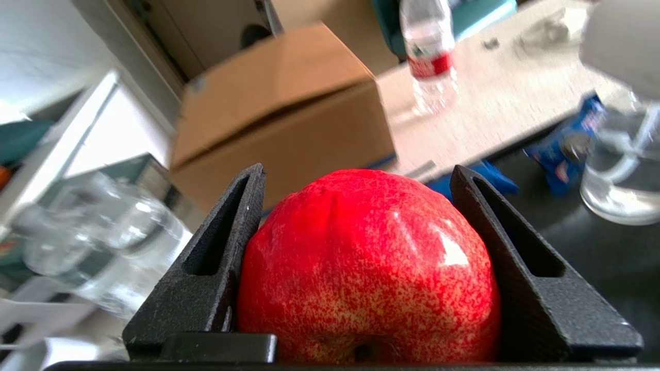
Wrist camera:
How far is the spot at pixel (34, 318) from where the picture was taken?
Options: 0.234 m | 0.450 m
0.450 m
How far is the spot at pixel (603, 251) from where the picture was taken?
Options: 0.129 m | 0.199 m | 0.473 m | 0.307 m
0.307 m
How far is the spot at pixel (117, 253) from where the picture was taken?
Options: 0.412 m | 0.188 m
0.412 m
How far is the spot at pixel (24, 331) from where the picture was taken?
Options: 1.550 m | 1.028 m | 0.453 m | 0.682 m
0.453 m
